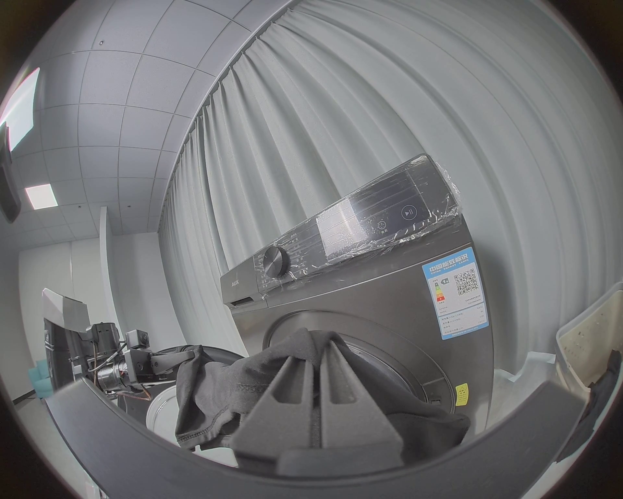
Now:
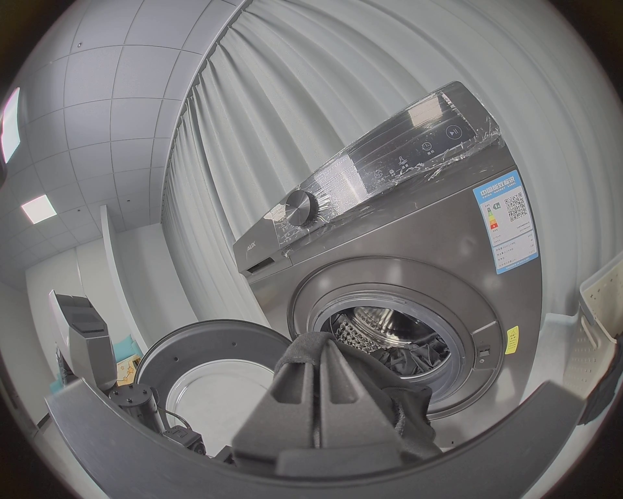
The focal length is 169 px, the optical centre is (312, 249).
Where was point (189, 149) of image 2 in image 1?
[192, 168]
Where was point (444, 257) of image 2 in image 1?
[394, 321]
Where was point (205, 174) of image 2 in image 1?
[205, 196]
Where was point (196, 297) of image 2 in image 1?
[184, 313]
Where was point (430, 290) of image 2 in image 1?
[383, 346]
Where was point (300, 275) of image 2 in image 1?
[274, 316]
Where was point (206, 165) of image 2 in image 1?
[207, 187]
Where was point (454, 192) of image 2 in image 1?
[405, 266]
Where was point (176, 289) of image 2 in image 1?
[164, 302]
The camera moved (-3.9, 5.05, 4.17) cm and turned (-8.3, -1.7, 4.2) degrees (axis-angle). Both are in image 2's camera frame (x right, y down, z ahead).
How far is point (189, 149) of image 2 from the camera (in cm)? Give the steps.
Match in image 1: (192, 168)
Lens distortion: too large to triangulate
Depth by eye: about 139.7 cm
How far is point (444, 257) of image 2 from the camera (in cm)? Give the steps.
Match in image 1: (394, 321)
Lens distortion: too large to triangulate
Depth by eye: about 17.9 cm
